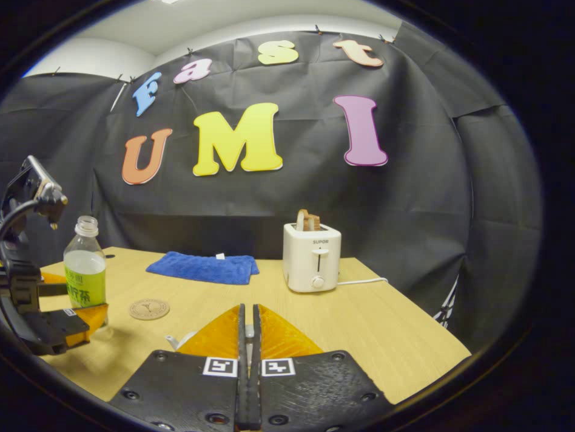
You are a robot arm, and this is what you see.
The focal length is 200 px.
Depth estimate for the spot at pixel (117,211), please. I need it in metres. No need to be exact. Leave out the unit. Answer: 0.72
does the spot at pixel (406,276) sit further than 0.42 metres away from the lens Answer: yes
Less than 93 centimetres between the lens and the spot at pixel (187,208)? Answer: yes
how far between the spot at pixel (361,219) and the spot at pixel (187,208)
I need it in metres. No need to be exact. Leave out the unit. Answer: 0.67
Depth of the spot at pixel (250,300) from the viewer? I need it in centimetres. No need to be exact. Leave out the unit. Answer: 41
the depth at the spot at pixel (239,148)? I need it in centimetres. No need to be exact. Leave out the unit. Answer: 68
